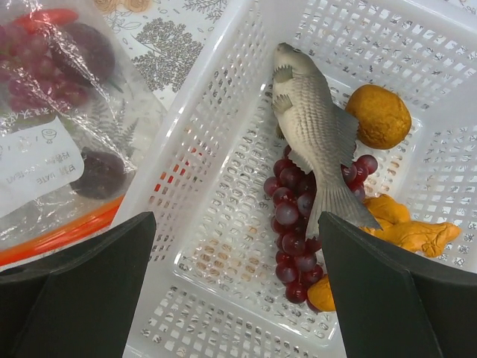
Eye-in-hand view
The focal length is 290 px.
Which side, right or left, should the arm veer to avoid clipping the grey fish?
left
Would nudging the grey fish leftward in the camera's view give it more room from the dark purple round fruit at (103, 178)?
no
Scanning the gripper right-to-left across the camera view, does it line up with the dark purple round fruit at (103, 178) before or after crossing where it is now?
after
